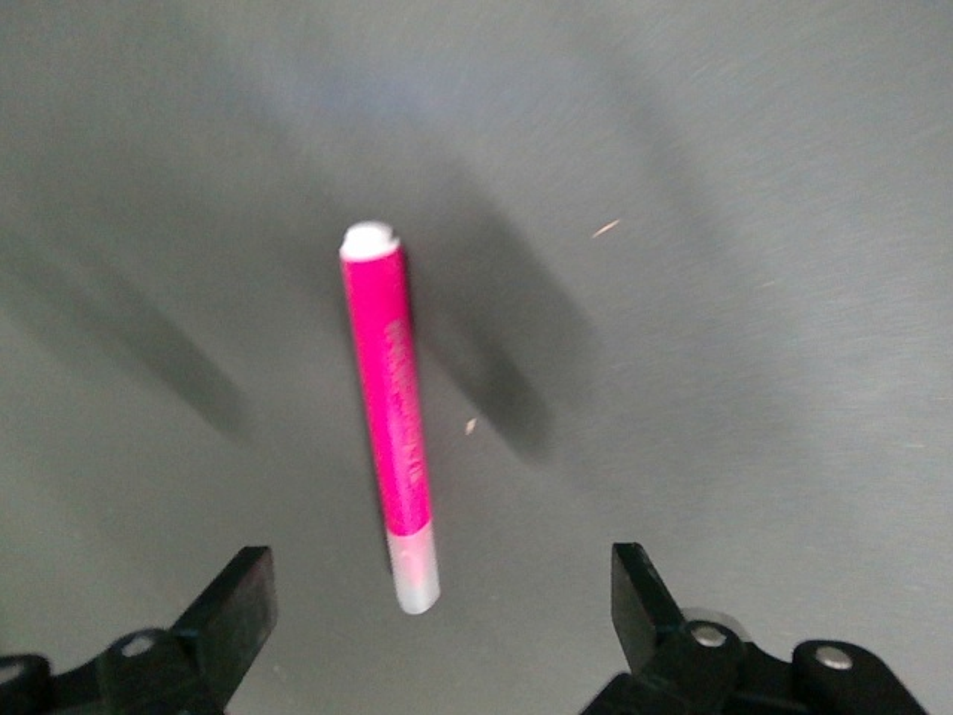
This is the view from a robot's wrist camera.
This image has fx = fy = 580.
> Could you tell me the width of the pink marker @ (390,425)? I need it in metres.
I'd say 0.016 m.
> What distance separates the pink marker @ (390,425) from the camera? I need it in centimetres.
Depth: 16.4 cm.
